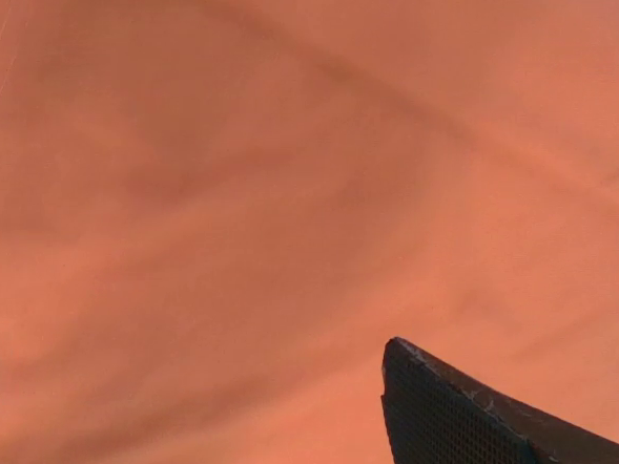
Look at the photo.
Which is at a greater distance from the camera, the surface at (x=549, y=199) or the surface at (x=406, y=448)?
The surface at (x=549, y=199)
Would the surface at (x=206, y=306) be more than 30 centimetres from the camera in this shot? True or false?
False
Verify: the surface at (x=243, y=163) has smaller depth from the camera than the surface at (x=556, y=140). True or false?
True
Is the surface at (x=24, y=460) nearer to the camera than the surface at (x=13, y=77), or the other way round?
The surface at (x=13, y=77)
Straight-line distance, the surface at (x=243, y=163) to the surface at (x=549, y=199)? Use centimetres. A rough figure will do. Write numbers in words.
Twelve centimetres
